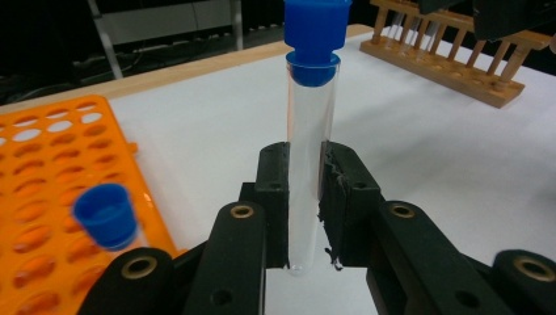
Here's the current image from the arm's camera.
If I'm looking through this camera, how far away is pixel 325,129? 0.077 meters.
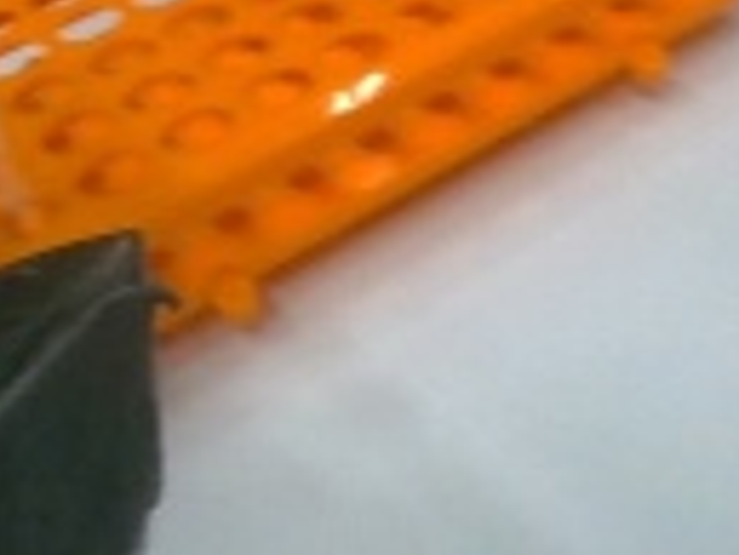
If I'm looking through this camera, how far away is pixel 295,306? 0.324 meters.
